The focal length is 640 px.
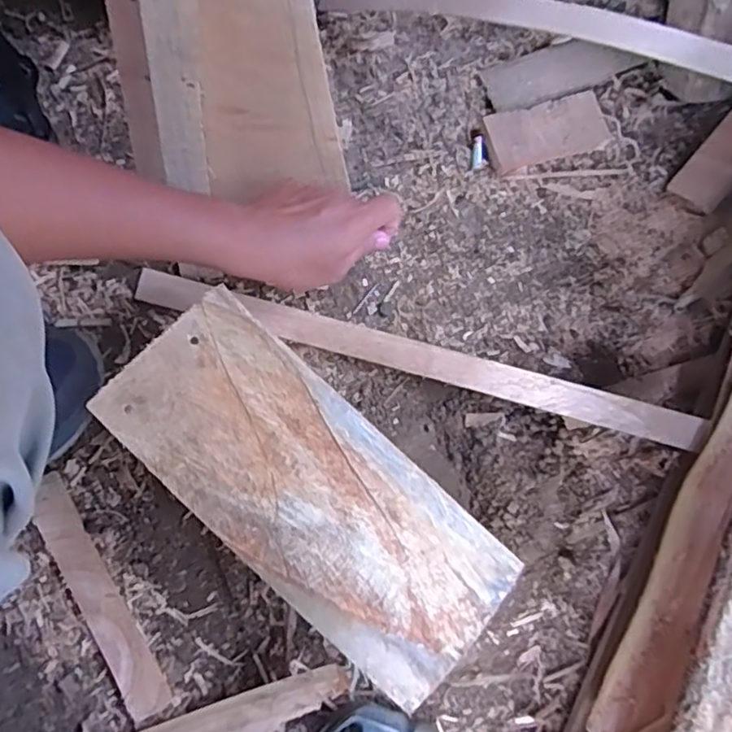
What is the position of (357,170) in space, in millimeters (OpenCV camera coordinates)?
(-8, -182, 593)

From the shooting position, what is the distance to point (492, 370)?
522 millimetres

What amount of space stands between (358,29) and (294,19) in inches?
7.74

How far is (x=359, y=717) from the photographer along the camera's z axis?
1.556 feet

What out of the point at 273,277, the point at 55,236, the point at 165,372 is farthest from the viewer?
the point at 273,277

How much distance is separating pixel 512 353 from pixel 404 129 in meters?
0.236

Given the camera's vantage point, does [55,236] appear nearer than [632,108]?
Yes

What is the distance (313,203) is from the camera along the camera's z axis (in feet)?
1.539

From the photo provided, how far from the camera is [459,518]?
1.342 ft

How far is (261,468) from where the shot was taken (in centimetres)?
40.3

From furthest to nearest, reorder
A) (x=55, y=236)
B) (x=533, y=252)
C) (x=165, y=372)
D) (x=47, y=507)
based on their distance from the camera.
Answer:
(x=533, y=252)
(x=47, y=507)
(x=165, y=372)
(x=55, y=236)

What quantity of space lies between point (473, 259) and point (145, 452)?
0.332 metres

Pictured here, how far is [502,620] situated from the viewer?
0.516 metres

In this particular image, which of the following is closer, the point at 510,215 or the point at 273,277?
the point at 273,277

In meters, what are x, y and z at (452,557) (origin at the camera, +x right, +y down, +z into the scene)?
(0.054, 0.120, 0.399)

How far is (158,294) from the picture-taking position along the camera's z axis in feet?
1.830

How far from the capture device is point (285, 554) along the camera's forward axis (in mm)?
393

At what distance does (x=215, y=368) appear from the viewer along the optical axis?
0.415m

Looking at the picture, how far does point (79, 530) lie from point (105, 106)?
38.1cm

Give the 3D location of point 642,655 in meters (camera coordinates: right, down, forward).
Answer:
(0.208, 0.218, 0.479)

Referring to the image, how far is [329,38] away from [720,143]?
0.372m

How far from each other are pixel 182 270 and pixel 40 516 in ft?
0.760

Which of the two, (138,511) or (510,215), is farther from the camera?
(510,215)
